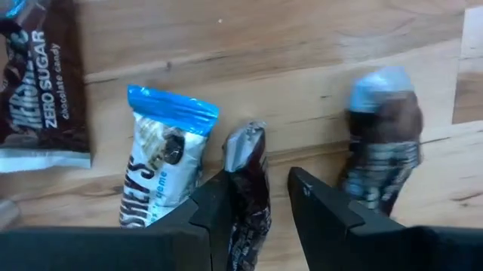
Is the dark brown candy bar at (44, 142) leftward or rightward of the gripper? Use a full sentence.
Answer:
Measured against the claw, the dark brown candy bar at (44, 142) lies left.
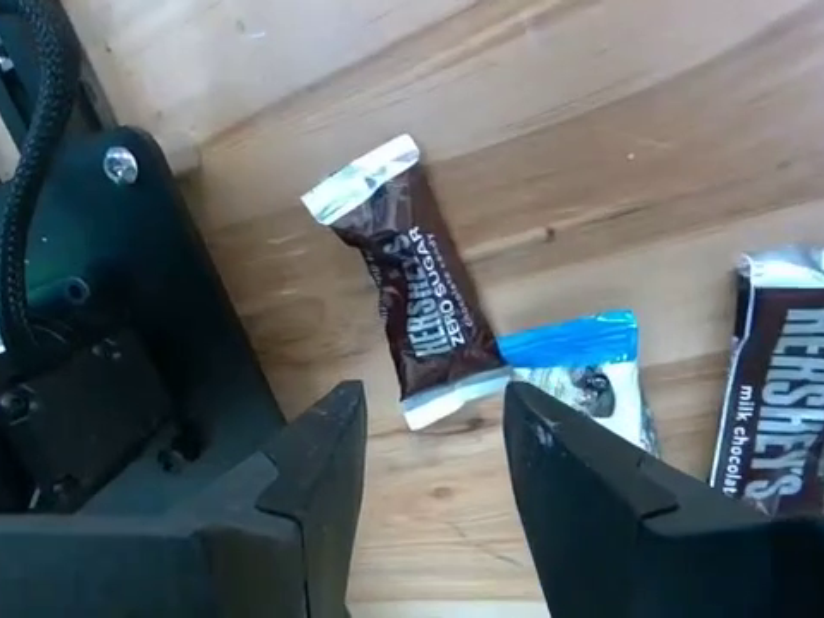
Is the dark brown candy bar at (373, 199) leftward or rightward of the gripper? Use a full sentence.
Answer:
Measured against the claw, the dark brown candy bar at (373, 199) lies left.
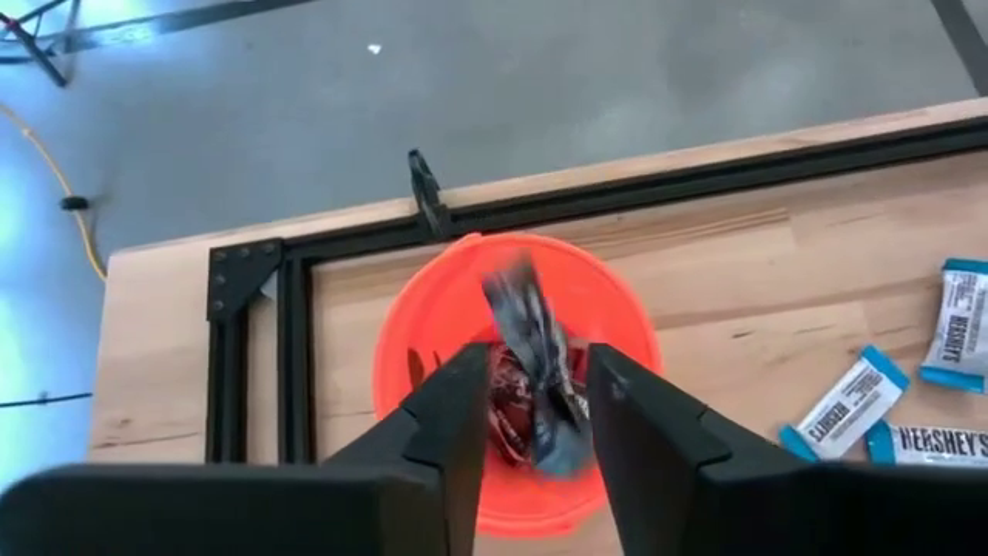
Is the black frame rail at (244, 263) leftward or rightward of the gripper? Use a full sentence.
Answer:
Measured against the claw, the black frame rail at (244, 263) lies left.
